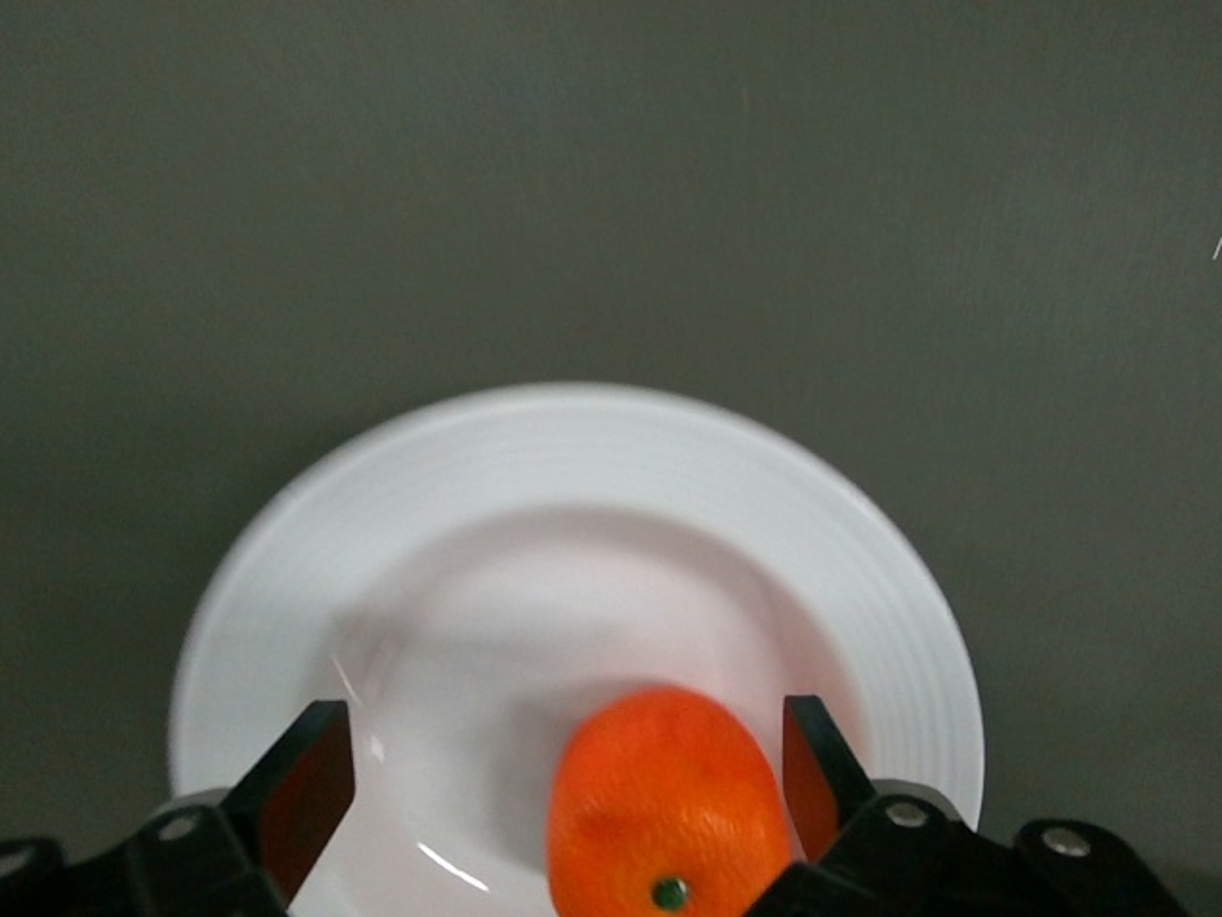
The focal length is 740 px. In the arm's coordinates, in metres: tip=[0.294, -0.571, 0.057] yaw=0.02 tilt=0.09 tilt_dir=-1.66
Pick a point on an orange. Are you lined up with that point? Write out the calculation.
Orange: at (669, 822)
Going straight down, the gripper lands at: (584, 638)
Error right in the image ≈ 0.022 m
Error up in the image ≈ -0.029 m
Image right, in the arm's axes = (cos(yaw), sin(yaw)) = (cos(0.02), sin(0.02)) = (1.000, 0.020)
Image up, in the arm's axes = (-sin(yaw), cos(yaw)) = (-0.020, 1.000)
Move = error right × image right + error up × image up = 0.022 × (1.000, 0.020) + (-0.029) × (-0.020, 1.000) = (0.023, -0.029) m
New position = tip + move = (0.294, -0.571) + (0.023, -0.029) = (0.317, -0.600) m
Length of the move = √(0.023² + (-0.029)²) = 0.037 m
Lined up (within 0.02 m)? 0.037 ≥ 0.02, so no
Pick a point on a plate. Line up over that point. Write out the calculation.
Plate: at (510, 558)
Going straight down, the gripper lands at: (584, 638)
Error right in the image ≈ -0.019 m
Error up in the image ≈ 0.028 m
Image right, in the arm's axes = (cos(yaw), sin(yaw)) = (cos(0.02), sin(0.02)) = (1.000, 0.020)
Image up, in the arm's axes = (-sin(yaw), cos(yaw)) = (-0.020, 1.000)
Move = error right × image right + error up × image up = -0.019 × (1.000, 0.020) + 0.028 × (-0.020, 1.000) = (-0.020, 0.028) m
New position = tip + move = (0.294, -0.571) + (-0.020, 0.028) = (0.274, -0.543) m
Length of the move = √((-0.020)² + 0.028²) = 0.034 m
Lined up before the move (within 0.02 m)? 0.034 ≥ 0.02, so no
